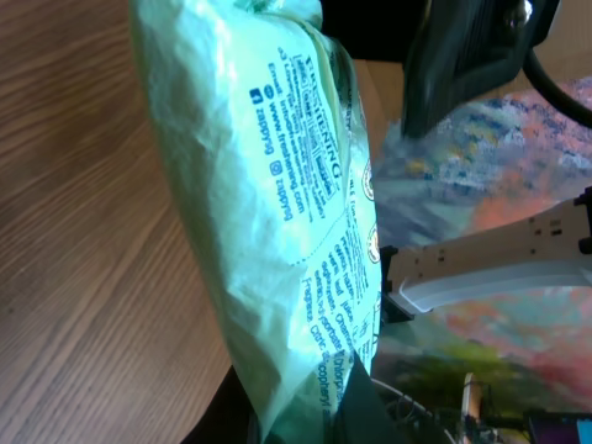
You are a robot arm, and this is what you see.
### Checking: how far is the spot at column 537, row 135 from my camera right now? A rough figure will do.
0.83 m

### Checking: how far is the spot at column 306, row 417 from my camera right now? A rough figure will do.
0.06 m

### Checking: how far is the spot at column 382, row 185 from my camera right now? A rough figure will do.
1.04 m

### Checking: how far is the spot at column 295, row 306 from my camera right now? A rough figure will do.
0.06 m

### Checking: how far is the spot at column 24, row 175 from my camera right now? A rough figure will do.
0.30 m

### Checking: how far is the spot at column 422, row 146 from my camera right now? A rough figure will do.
0.92 m

